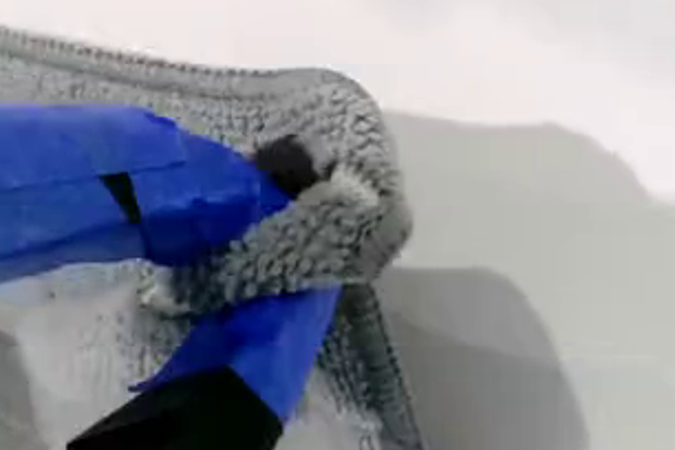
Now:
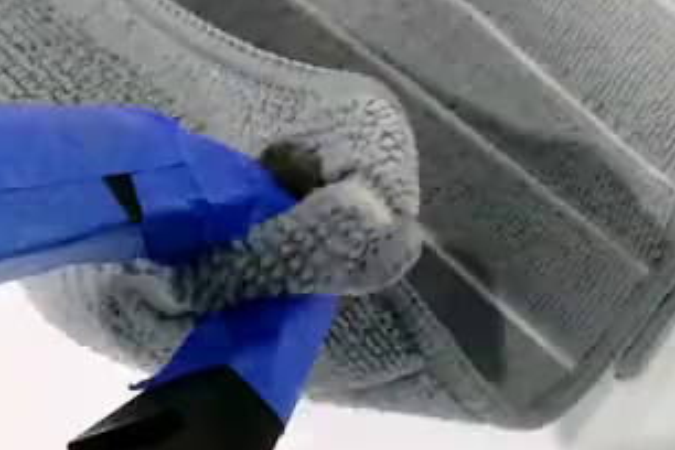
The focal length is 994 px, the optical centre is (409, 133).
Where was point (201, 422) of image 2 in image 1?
on the gripper
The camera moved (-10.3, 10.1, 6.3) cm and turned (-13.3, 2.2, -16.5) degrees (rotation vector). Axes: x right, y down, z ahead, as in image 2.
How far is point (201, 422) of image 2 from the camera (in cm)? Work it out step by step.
In image 1: it moves with the camera, so can't triangulate
Depth by eye: about 10.1 cm
